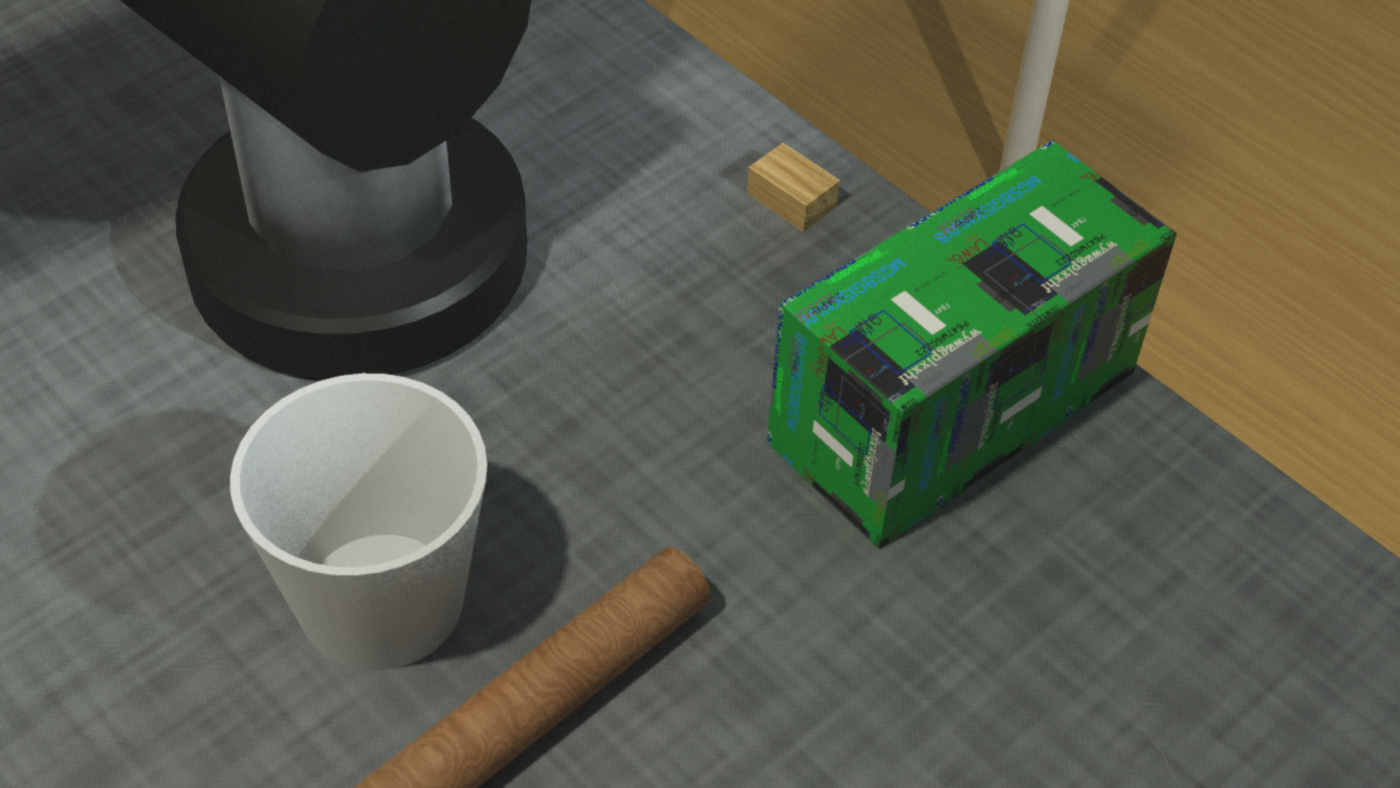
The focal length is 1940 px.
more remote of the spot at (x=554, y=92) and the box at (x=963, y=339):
spot at (x=554, y=92)
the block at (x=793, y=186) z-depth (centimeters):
82
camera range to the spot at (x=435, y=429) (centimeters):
67
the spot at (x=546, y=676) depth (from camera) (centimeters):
65
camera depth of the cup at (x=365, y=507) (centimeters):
70
